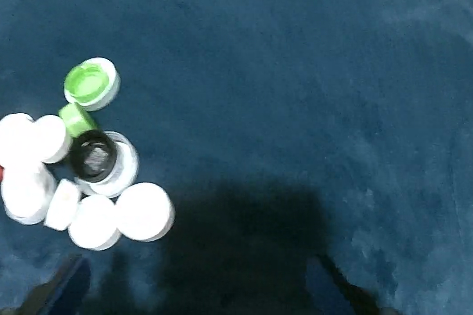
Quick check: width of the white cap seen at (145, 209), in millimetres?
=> Approx. 30 millimetres
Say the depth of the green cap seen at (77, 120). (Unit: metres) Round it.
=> Approx. 0.15 metres
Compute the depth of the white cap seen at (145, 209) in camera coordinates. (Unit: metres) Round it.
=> Approx. 0.14 metres
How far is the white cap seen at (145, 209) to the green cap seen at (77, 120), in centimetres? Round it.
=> Approx. 7 centimetres
